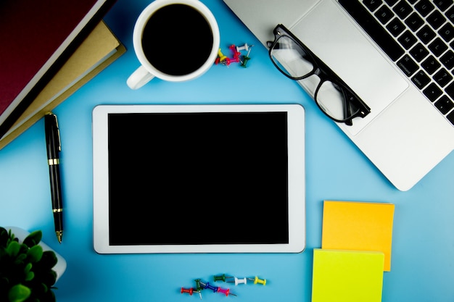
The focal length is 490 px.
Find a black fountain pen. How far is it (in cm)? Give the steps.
Location: (54, 169)
Edges: (50, 112), (60, 242)
Span in the image = √((60 − 50)² + (242 − 112)²) = 130 px
True span ≈ 14.7 cm
Depth = focal length × true span / span in the image = 490 × 14.7 / 130 = 55.4 cm
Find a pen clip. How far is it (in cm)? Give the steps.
Location: (58, 134)
Edges: (54, 114), (60, 151)
Span in the image = √((60 − 54)² + (151 − 114)²) = 37 px
True span ≈ 4.2 cm
Depth = focal length × true span / span in the image = 490 × 4.2 / 37 = 55.6 cm
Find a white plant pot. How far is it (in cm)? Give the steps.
Location: (45, 247)
Edges: (4, 227), (65, 269)
Span in the image = √((65 − 4)² + (269 − 227)²) = 74 px
True span ≈ 7.9 cm
Depth = focal length × true span / span in the image = 490 × 7.9 / 74 = 52.3 cm
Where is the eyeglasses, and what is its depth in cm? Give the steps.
Location: (313, 66)
Edges: (273, 32), (363, 116)
Span in the image = √((363 − 273)² + (116 − 32)²) = 123 px
True span ≈ 13.7 cm
Depth = focal length × true span / span in the image = 490 × 13.7 / 123 = 54.6 cm
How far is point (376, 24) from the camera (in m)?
0.527
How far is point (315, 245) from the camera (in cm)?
56.9
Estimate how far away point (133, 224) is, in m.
0.548
